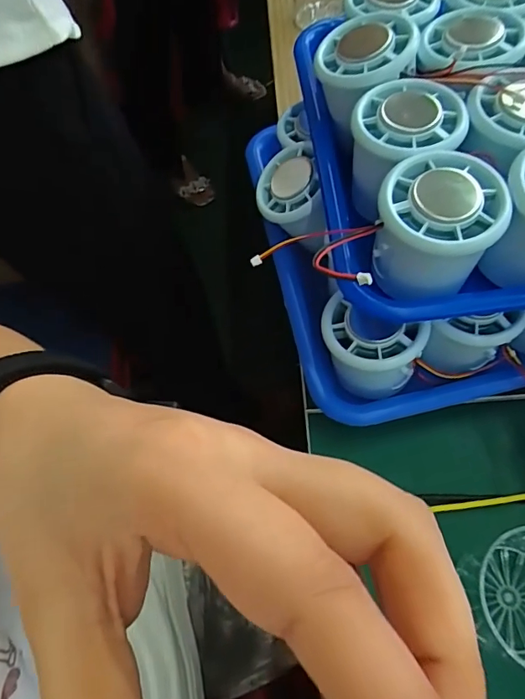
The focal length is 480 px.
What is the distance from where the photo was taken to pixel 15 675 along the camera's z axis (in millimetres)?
237

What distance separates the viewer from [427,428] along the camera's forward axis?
29.9 cm

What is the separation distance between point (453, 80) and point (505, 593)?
270 millimetres

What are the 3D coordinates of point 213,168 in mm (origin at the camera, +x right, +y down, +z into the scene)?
(-144, -529, 1409)

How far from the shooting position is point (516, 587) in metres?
0.251

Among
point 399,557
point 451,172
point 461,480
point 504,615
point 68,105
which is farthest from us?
point 68,105

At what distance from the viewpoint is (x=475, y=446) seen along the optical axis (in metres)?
0.291

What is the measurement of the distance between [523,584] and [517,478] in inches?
2.21

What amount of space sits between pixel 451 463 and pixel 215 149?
131.2 cm

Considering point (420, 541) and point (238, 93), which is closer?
point (420, 541)

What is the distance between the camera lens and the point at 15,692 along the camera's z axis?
23.7 cm

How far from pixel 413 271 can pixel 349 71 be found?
0.122m

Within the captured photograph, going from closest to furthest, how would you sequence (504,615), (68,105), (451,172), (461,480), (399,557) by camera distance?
(399,557), (451,172), (504,615), (461,480), (68,105)

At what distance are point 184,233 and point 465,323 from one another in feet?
4.226

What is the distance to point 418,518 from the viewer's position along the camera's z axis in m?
0.101

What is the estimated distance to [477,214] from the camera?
211 millimetres

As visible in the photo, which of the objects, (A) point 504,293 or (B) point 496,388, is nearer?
(A) point 504,293

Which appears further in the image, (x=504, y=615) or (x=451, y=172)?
(x=504, y=615)

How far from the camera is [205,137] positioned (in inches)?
54.82

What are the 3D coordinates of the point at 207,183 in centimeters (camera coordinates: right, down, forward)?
(-16.1, -48.9, 141.3)

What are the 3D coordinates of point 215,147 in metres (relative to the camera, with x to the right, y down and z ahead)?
(-0.135, -0.587, 1.400)

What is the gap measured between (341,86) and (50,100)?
0.759 feet

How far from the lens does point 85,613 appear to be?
107 millimetres
